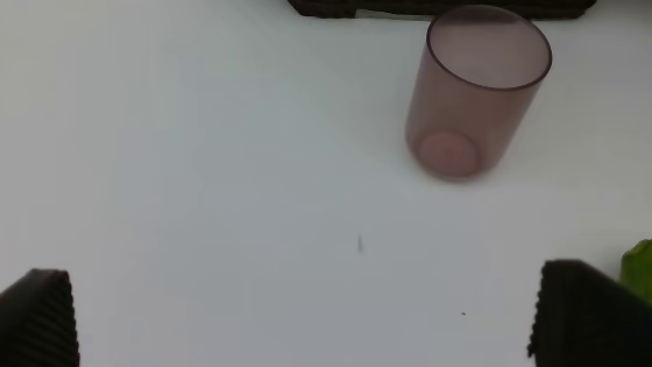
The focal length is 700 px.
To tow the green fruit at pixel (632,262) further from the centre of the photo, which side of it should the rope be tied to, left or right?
right

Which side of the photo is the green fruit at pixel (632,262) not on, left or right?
left

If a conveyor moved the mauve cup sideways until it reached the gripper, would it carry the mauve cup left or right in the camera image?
left

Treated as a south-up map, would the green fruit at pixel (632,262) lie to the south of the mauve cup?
no

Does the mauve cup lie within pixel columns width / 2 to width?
yes

